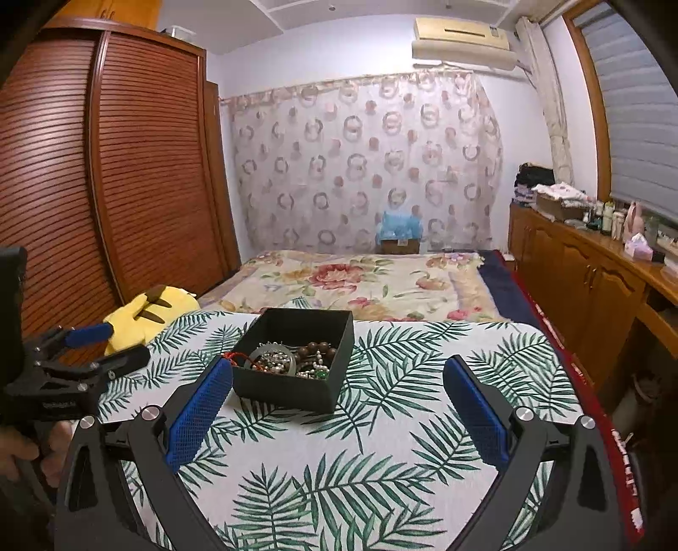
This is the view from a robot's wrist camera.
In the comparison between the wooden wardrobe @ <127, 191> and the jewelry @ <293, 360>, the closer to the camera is the jewelry.
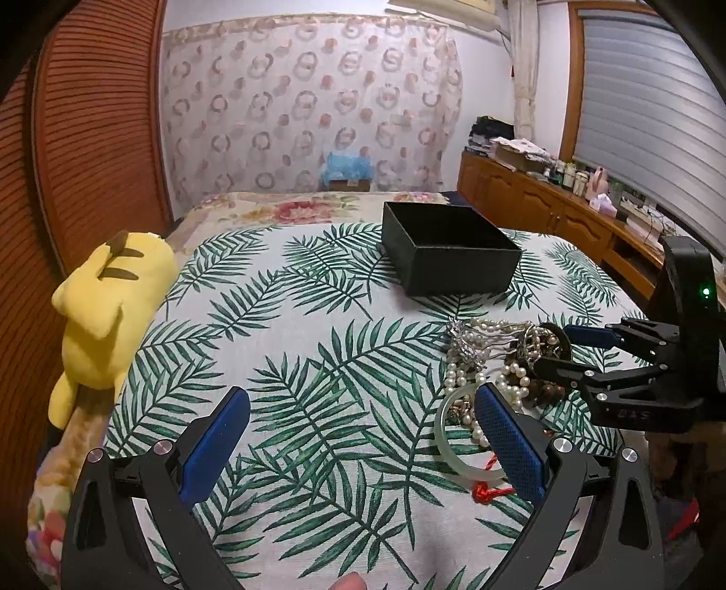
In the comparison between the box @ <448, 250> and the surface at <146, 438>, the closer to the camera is the surface at <146, 438>.
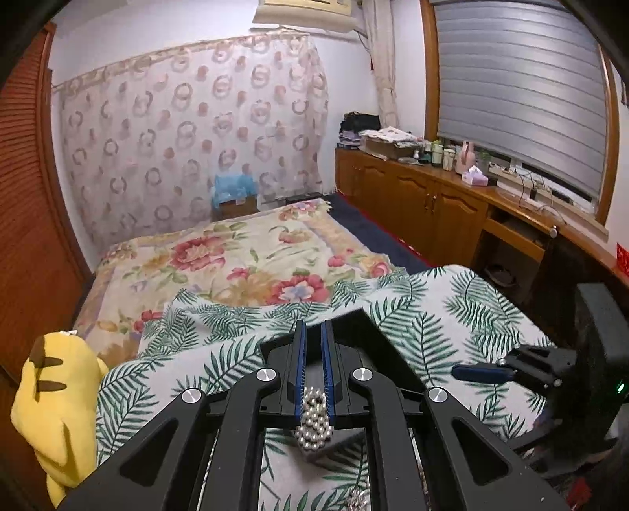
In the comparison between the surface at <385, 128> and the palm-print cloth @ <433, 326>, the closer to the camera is the palm-print cloth @ <433, 326>.
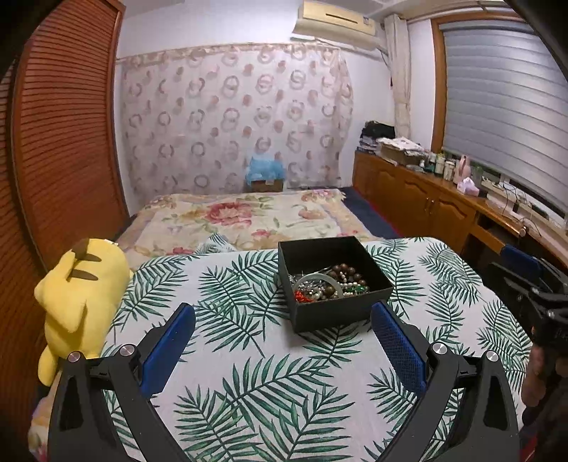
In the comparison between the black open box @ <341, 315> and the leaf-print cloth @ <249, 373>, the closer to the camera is the leaf-print cloth.
